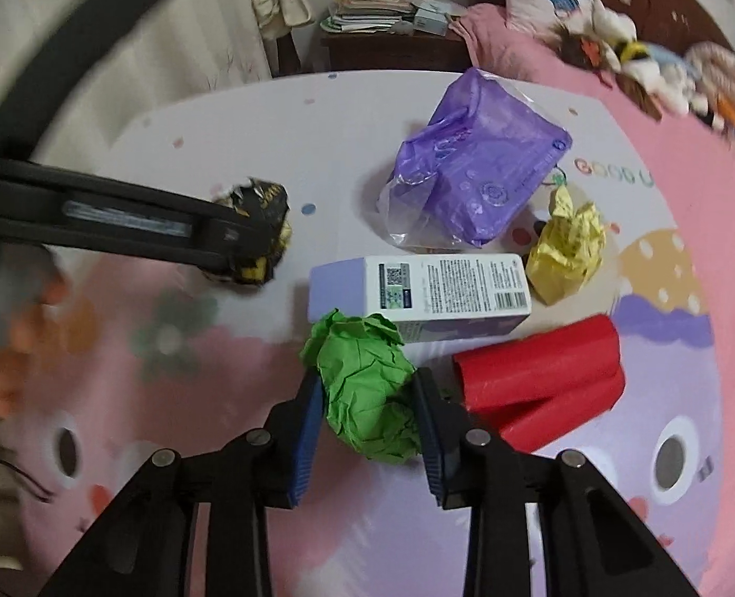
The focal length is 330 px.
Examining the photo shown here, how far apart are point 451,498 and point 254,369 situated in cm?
13.9

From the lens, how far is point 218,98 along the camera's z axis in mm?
312

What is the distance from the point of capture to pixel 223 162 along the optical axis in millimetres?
253

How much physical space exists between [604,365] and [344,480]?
14.2 cm

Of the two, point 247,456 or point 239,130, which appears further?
point 239,130

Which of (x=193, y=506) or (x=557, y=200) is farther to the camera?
(x=557, y=200)

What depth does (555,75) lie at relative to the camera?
0.565m

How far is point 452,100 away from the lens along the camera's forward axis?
0.191 meters

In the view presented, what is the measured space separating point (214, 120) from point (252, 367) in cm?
27.9

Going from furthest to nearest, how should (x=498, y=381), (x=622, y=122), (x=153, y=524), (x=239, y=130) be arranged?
(x=622, y=122)
(x=239, y=130)
(x=498, y=381)
(x=153, y=524)

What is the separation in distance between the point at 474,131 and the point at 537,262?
10.0 centimetres

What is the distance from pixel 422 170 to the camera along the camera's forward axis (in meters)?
0.175

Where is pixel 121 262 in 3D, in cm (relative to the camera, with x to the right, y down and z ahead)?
(-21.1, -2.8, 21.7)

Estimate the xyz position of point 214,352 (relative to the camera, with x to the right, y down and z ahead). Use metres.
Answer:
(-0.094, 0.034, 0.181)

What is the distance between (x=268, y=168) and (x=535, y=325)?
9.13 inches

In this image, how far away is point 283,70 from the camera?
106.6 centimetres

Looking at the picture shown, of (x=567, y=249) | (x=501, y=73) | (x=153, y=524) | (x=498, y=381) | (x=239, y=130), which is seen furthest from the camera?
(x=501, y=73)

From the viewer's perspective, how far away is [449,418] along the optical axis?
0.293ft

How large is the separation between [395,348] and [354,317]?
21 mm

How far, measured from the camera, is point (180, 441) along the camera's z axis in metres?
0.158

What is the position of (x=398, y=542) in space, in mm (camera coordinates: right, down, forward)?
(15, 126, 131)

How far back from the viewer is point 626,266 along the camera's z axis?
188mm

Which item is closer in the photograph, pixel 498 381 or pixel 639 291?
pixel 498 381
